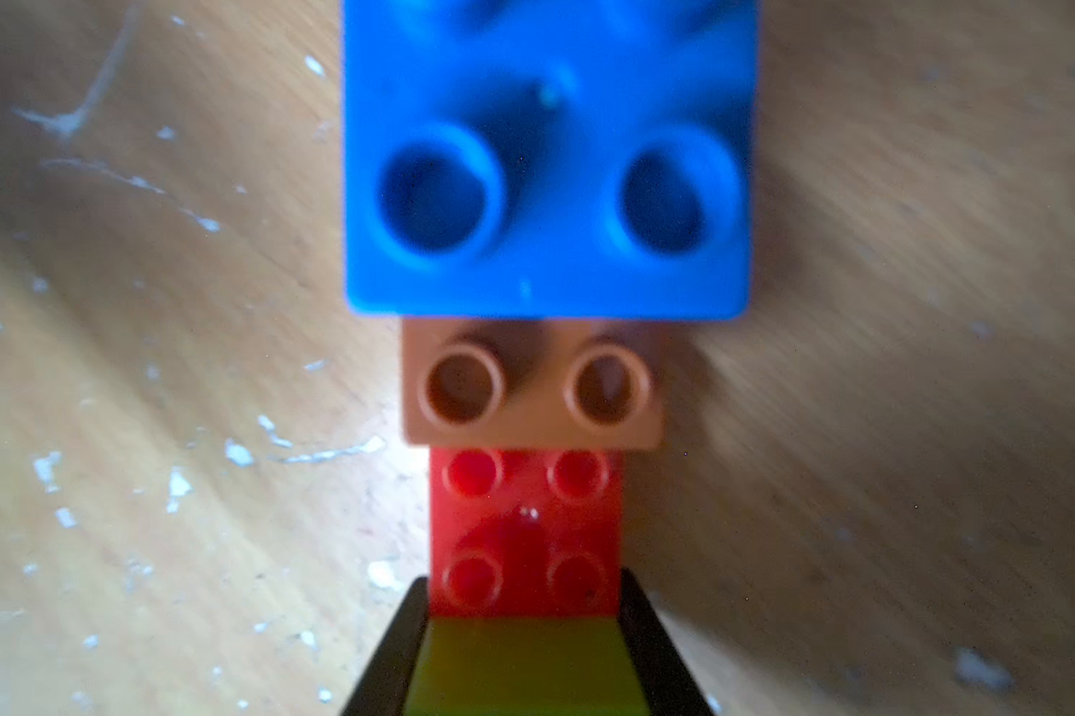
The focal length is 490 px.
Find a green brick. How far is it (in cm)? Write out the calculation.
Location: (524, 690)
Endpoints: (409, 689), (640, 689)
Apparent size = 640 - 409 = 231 px
Real size: about 2.9 cm
Depth = focal length * real size / apparent size = 490 * 2.9 / 231 = 6.2 cm
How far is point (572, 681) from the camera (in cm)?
6.3
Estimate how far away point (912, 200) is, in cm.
7.8
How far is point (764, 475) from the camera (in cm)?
9.0
